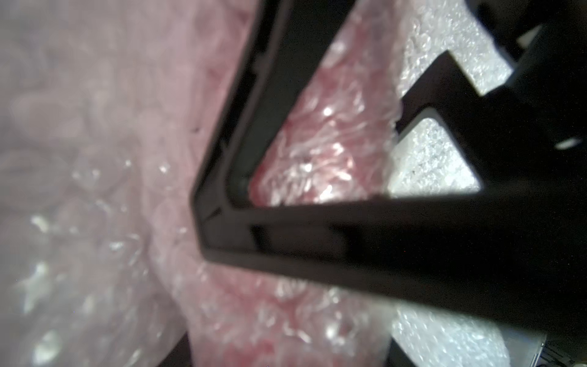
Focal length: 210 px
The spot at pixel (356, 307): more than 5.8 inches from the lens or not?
No
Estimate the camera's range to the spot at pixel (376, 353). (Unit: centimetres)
Roughly 6.2 centimetres
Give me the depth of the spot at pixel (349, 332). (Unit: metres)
Roughly 0.077 metres
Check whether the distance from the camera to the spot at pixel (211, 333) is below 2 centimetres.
No
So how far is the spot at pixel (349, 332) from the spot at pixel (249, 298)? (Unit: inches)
Roughly 1.8 inches
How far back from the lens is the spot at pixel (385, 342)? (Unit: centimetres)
Roughly 6.4 centimetres
